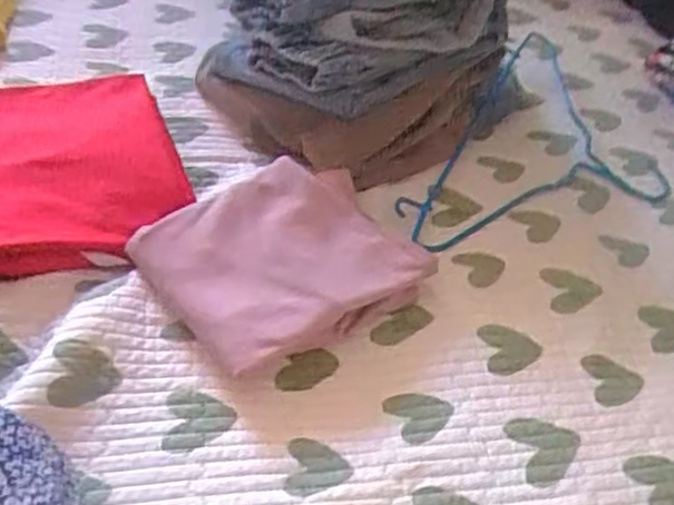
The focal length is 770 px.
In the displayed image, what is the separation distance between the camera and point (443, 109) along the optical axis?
0.741 meters

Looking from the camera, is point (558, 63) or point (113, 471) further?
point (558, 63)

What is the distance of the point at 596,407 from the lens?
0.554 m

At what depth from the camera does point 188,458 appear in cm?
48.9

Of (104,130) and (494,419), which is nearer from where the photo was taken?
(494,419)

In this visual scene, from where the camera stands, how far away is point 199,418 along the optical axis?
0.509m

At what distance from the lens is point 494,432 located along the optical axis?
1.733 feet

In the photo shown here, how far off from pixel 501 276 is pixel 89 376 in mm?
330

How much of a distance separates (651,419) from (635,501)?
7.1 cm

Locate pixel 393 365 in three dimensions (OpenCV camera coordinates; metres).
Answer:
(0.041, 0.082, 0.566)

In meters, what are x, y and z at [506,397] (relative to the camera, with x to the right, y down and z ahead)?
(0.120, 0.103, 0.551)

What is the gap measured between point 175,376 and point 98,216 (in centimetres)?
15.7

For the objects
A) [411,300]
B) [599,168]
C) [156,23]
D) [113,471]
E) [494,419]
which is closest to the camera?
[113,471]

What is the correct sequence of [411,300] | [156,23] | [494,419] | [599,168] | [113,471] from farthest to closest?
[156,23] > [599,168] > [411,300] > [494,419] > [113,471]

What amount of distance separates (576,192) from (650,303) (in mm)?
142

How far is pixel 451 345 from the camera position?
57.8 centimetres

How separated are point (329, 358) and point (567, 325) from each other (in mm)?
193

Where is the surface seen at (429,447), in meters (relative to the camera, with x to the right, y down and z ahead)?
(0.061, 0.130, 0.517)

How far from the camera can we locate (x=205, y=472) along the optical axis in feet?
1.584

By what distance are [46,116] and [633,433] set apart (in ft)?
1.777

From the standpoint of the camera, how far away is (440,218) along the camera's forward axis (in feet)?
2.248

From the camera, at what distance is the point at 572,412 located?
54.6cm

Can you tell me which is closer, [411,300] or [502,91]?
[411,300]
